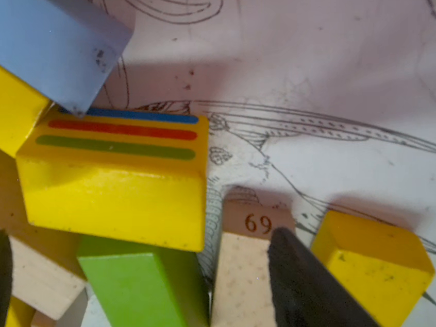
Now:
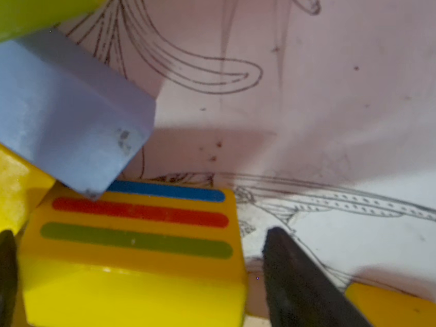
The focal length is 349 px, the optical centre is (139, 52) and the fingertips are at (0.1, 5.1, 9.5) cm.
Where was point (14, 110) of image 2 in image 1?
[11, 36]
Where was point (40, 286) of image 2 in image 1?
[36, 188]
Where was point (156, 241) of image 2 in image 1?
[130, 147]
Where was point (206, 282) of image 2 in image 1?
[169, 176]
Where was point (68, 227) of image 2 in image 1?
[59, 138]
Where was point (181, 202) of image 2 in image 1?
[158, 123]
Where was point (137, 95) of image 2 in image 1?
[113, 24]
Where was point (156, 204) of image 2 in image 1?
[136, 124]
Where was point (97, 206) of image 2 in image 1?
[85, 125]
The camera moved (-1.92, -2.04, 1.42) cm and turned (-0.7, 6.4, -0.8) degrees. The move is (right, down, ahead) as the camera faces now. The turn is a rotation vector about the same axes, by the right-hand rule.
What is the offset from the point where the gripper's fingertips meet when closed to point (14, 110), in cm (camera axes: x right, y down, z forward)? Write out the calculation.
In image 1: (11, 36)
Lens distortion: small
Corrected for the turn = (11, 36) rotated by (0.7, -6.4, 0.8) degrees = (-35, 29)
Parallax in y = 29 - 110 = -81 px
Pixels from centre = 29 - 52 = -23 px
Depth = (focal length * move down - pixels from centre * move ahead) / parallax = (349 * (-2.04) - (-23) * 1.42) / (-81) = (-711.96 - (-32.66)) / (-81) = -679.3 / (-81) = 8.4 cm
Right of the camera = (x - centre x) * depth / focal length = (14 - 139) * 8.4 / 349 = -3.0 cm
Down from the camera = (y - centre y) * depth / focal length = (110 - 52) * 8.4 / 349 = 1.4 cm
From the fingertips = (right, down, depth) - fingertips = (-3.0, 1.4, 8.4) - (0.1, 5.1, 9.5) = (-3.1, -3.7, -1.1) cm
Between the fingers? no
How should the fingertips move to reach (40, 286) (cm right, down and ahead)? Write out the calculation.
In image 1: (36, 188)
Lens distortion: small
Corrected for the turn = (36, 188) rotated by (0.7, -6.4, 0.8) degrees = (-9, 187)
Parallax in y = 187 - 286 = -99 px
Pixels from centre = 187 - 52 = 135 px
Depth = (focal length * move down - pixels from centre * move ahead) / parallax = (349 * (-2.04) - 135 * 1.42) / (-99) = (-711.96 - 191.7) / (-99) = -903.66 / (-99) = 9.1 cm
Right of the camera: about -2.6 cm
Down from the camera: about 5.7 cm
From the fingertips = (right, down, depth) - fingertips = (-2.6, 5.7, 9.1) - (0.1, 5.1, 9.5) = (-2.7, 0.6, -0.4) cm
Between the fingers? maybe
